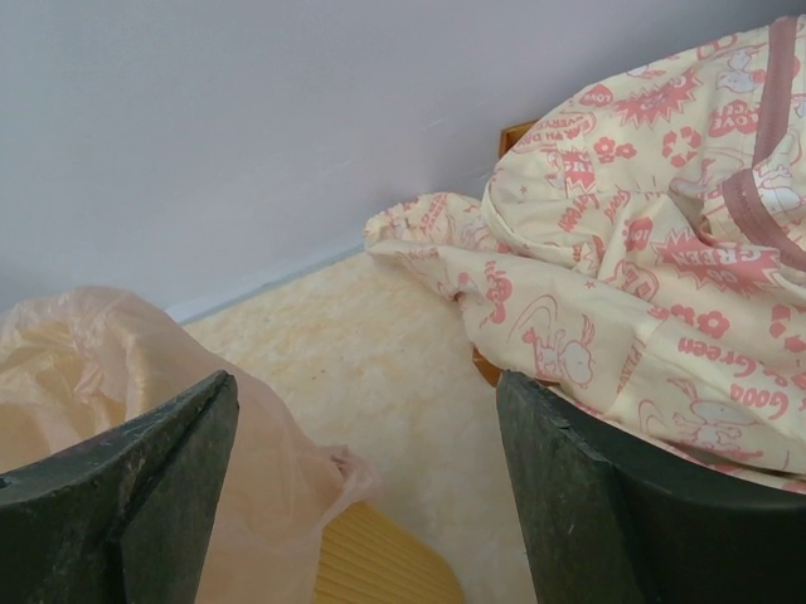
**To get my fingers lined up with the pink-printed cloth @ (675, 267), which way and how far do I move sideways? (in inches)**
Around 7.1 in to the right.

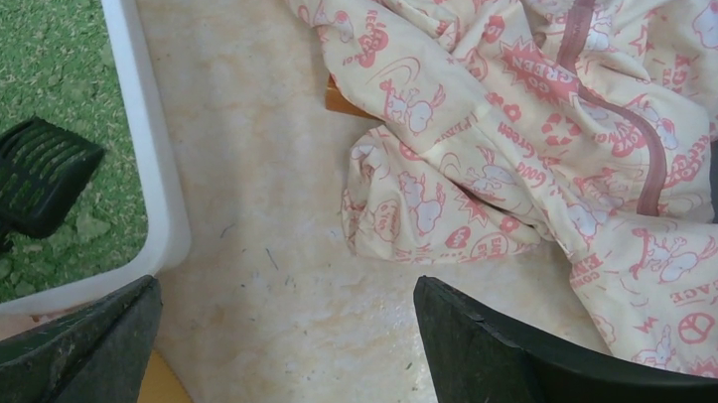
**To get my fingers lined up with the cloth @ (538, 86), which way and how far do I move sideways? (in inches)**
Around 7.5 in to the right.

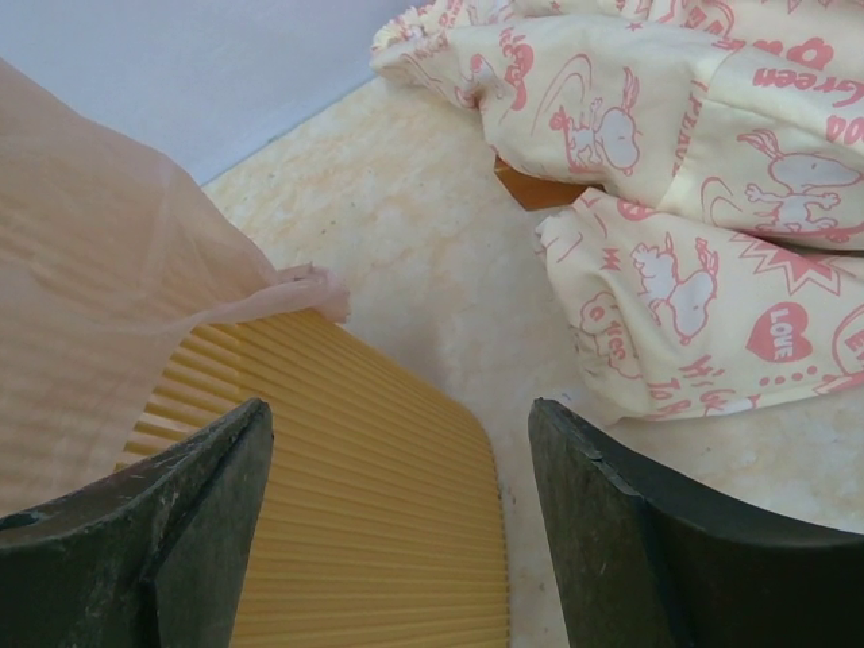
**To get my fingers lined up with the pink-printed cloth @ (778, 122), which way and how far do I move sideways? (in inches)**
Around 5.4 in to the right.

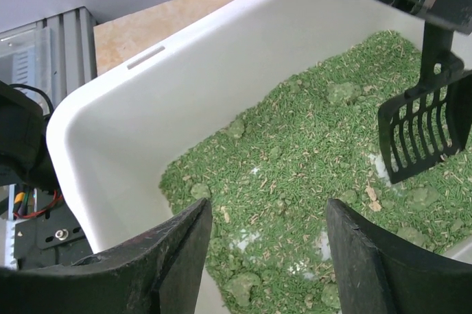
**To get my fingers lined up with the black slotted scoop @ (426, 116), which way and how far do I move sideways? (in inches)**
Around 6.0 in to the right.

